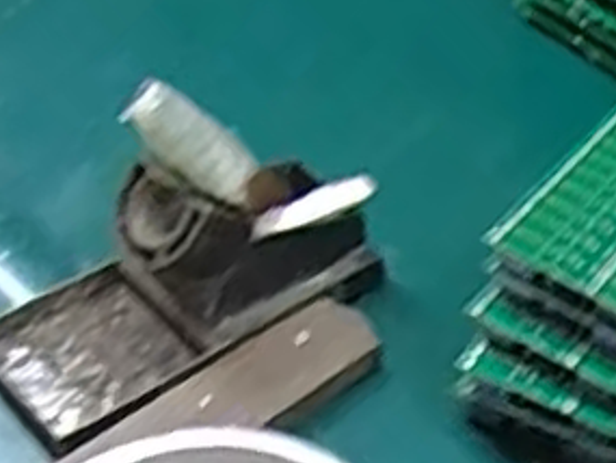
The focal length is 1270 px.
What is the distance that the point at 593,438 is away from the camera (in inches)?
17.29

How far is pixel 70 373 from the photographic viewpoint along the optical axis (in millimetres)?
501

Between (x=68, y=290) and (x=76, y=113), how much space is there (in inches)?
4.87

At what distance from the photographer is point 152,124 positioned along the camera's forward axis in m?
0.481

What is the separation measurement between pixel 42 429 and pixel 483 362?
159mm

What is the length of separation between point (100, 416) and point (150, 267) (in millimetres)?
56

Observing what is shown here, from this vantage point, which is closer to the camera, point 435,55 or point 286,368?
point 286,368

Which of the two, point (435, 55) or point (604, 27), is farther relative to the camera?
point (435, 55)

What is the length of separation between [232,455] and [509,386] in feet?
0.324

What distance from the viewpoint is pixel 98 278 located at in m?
0.526

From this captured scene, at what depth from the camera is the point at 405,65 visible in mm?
1083

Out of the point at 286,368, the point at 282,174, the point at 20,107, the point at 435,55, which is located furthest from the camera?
the point at 435,55

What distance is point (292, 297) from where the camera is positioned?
1.682ft

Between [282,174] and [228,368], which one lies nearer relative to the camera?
[228,368]

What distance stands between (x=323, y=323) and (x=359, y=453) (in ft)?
0.183

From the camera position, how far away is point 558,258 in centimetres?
43.4

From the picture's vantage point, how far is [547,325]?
447mm

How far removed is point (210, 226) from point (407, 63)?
2.077 ft

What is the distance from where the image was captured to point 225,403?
0.476 m

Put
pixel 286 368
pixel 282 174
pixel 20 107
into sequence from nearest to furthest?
pixel 286 368, pixel 282 174, pixel 20 107

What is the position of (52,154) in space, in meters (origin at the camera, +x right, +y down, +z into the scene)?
(-0.113, -0.035, 0.604)

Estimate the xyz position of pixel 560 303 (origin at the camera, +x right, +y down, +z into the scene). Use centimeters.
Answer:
(8.8, 2.6, 44.0)

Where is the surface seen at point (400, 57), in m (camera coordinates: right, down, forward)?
(0.078, -0.147, 1.082)
